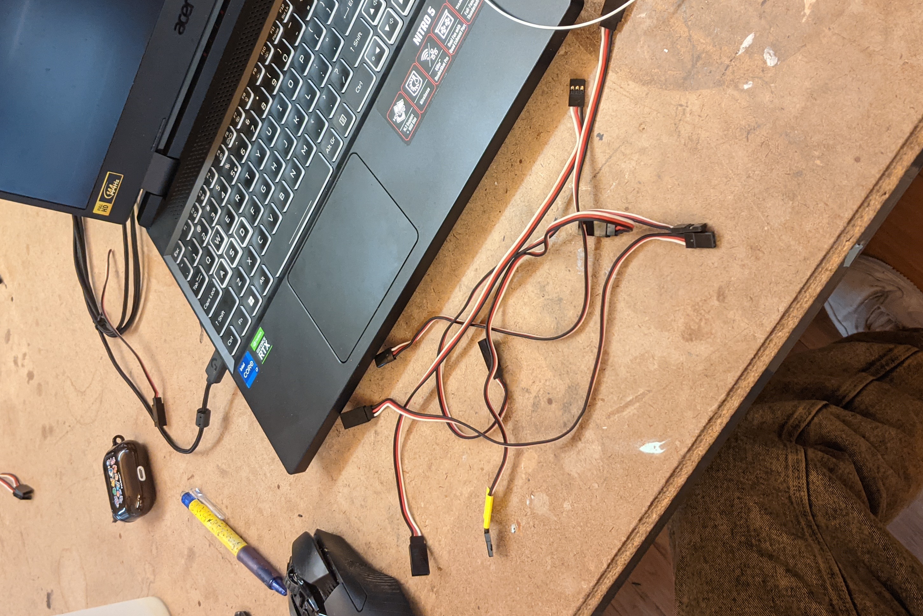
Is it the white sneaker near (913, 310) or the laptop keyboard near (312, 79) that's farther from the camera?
The white sneaker
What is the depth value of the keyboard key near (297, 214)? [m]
About 0.586m
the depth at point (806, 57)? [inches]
About 17.4in
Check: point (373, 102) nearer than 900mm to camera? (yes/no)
Yes
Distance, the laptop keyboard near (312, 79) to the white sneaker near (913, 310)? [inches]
About 24.6in
